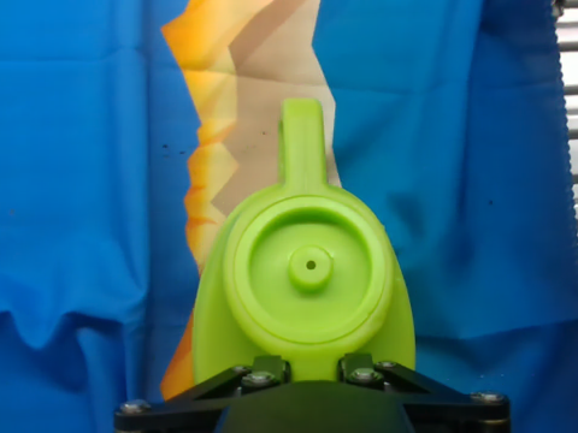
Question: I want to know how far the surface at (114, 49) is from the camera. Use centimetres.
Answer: About 45.6 centimetres

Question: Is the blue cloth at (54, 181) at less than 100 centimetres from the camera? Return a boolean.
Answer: True

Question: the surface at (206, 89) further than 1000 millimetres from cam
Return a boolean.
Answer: False

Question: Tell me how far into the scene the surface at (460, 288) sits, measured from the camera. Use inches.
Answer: About 17.4 inches

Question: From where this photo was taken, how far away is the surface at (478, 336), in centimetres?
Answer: About 44.2 centimetres

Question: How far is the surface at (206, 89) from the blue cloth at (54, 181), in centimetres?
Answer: About 14.4 centimetres

